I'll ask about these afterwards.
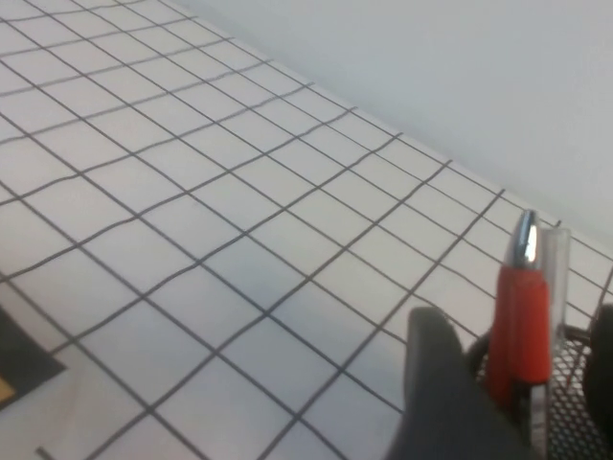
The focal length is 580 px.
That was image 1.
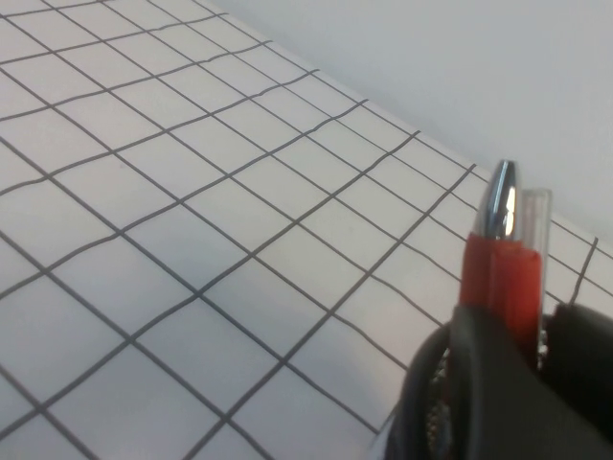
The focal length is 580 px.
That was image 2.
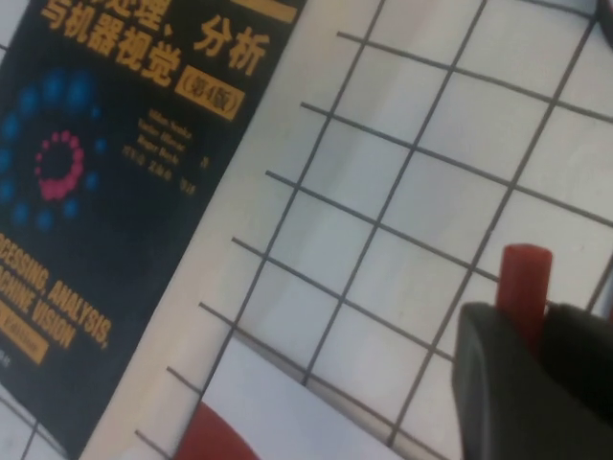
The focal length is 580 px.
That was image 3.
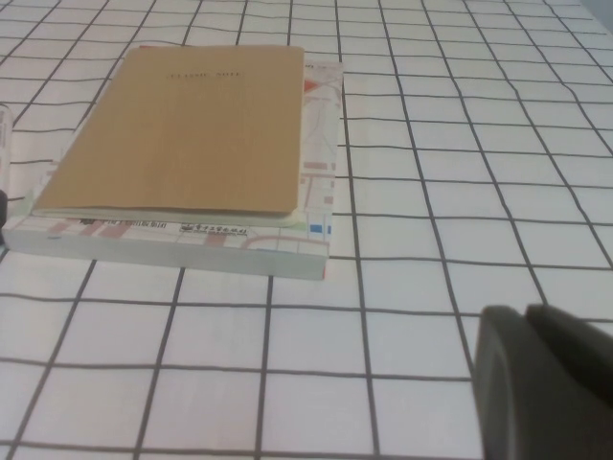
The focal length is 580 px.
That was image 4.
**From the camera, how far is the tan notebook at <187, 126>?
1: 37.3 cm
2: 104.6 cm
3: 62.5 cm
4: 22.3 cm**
1

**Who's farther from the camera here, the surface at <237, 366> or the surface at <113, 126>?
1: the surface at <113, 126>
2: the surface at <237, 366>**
1

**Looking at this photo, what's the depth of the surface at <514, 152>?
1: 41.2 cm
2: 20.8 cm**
1

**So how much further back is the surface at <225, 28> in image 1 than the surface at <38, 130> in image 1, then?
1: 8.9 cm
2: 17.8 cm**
2

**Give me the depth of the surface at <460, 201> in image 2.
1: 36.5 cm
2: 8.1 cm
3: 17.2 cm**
1

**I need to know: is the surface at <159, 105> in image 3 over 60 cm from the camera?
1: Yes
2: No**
2

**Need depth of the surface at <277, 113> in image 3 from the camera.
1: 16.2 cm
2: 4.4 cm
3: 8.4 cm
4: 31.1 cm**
4

